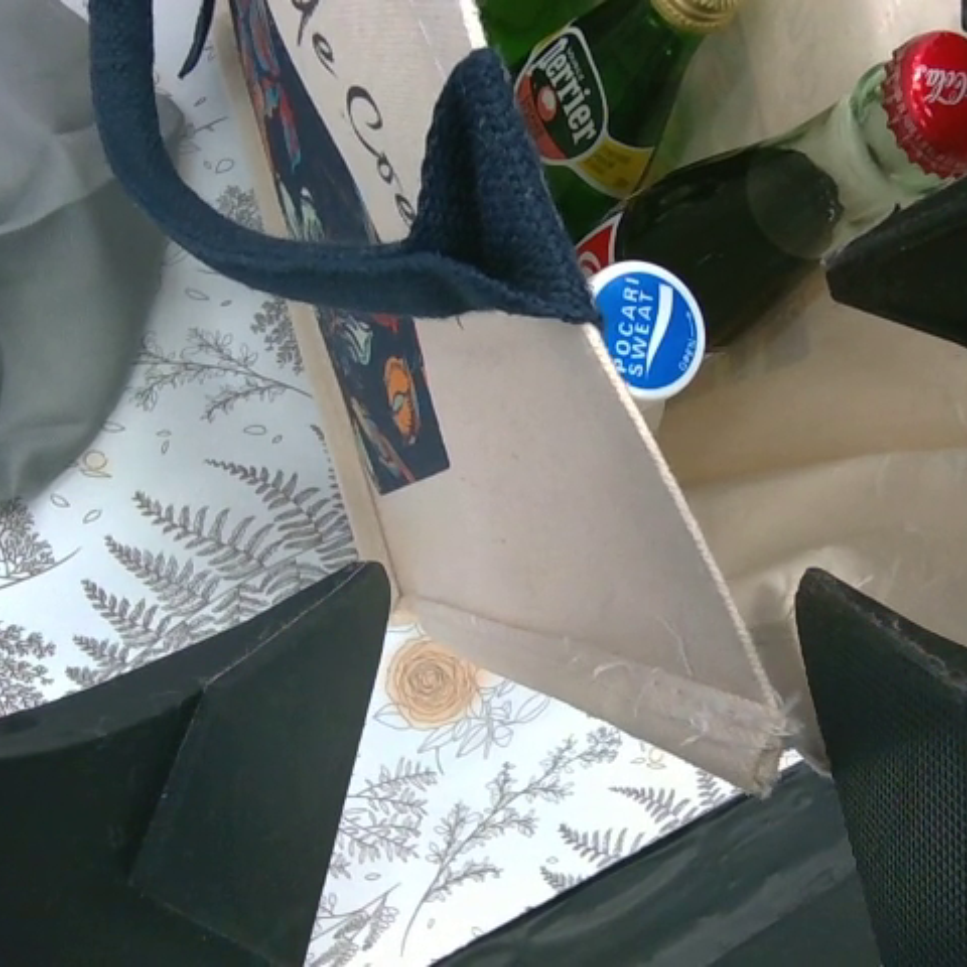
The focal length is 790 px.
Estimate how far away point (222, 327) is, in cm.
32.1
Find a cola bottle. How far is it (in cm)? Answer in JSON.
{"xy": [744, 220], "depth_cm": 19.4}
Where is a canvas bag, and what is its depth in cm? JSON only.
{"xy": [553, 555], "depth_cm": 14.8}
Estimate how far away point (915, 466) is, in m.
0.197
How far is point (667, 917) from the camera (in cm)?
37.1
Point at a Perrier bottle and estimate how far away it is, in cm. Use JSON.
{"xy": [597, 85], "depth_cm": 24.3}
